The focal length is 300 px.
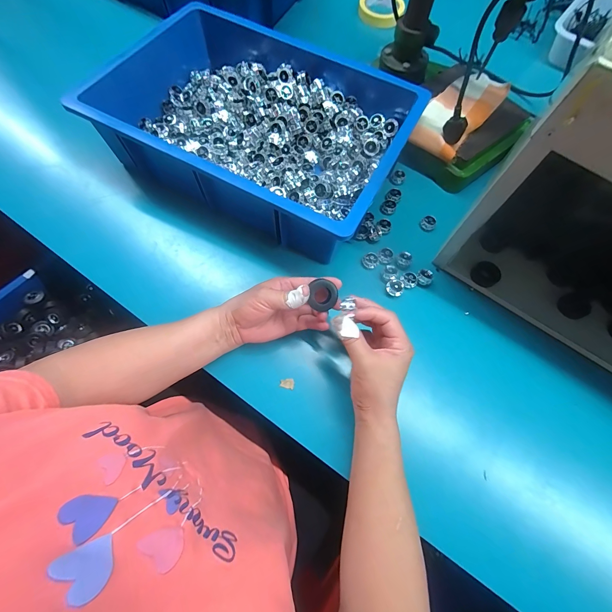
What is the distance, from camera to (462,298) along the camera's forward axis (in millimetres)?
454

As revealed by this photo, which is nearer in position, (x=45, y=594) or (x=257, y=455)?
(x=45, y=594)

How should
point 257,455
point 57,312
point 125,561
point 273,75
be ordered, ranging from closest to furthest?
point 125,561 → point 257,455 → point 273,75 → point 57,312

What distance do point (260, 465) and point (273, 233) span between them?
34.4 centimetres

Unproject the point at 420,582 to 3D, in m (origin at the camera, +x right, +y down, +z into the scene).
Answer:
(0.101, 0.244, 0.262)

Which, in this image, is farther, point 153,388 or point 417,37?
point 417,37

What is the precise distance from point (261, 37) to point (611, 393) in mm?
789

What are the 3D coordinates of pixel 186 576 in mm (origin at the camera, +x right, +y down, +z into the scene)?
(-78, 177, 194)

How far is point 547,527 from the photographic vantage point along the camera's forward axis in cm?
34.0

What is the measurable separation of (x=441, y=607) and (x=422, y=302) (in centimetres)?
59.8

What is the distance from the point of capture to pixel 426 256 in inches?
18.87

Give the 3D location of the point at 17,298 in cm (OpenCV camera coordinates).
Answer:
(-59.2, -1.6, 60.9)

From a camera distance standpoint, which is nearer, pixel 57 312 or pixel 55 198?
pixel 57 312

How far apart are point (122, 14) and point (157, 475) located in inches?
40.61

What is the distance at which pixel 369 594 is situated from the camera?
0.26m

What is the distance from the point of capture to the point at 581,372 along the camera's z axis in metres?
0.42

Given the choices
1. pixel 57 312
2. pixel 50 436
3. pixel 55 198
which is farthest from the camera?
pixel 55 198

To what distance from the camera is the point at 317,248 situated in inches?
18.04

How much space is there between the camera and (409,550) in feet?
0.89

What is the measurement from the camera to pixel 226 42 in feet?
1.79

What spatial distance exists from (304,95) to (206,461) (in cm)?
55.8

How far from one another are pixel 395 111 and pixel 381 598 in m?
0.65

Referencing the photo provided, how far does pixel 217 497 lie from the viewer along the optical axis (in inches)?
10.93
